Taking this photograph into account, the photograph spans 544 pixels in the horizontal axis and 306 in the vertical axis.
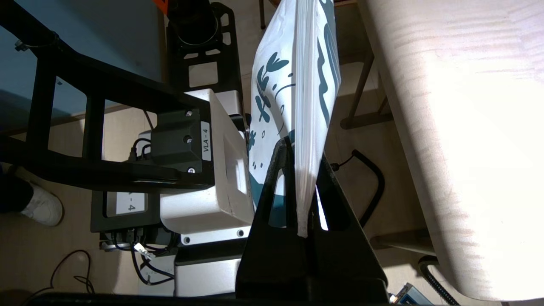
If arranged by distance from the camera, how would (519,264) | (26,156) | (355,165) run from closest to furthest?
(26,156) → (519,264) → (355,165)

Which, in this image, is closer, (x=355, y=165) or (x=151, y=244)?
(x=151, y=244)

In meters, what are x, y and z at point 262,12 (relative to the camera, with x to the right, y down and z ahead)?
(-0.049, -0.671, 1.322)

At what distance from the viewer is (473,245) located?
26.8 cm

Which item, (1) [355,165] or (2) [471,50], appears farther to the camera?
(1) [355,165]

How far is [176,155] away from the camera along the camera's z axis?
0.264m

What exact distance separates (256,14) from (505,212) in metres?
1.351

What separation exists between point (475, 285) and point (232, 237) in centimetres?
34.5

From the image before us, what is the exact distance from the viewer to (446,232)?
288 millimetres

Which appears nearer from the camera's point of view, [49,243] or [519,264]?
[519,264]

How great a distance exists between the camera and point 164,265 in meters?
0.510

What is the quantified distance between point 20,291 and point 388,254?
4.605ft

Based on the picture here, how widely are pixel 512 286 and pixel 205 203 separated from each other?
0.298 metres

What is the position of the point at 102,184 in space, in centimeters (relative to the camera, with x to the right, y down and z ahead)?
(-12.9, 2.5, 20.6)

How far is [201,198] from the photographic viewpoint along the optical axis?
0.888 ft

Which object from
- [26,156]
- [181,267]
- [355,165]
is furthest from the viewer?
[355,165]

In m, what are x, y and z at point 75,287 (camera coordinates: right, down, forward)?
(-0.756, 0.527, 1.040)

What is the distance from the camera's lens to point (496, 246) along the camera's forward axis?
0.261m

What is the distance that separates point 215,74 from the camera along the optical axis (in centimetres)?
57.9

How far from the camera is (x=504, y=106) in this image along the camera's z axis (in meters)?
0.298

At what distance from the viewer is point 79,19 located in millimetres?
778

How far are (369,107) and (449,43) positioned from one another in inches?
29.33
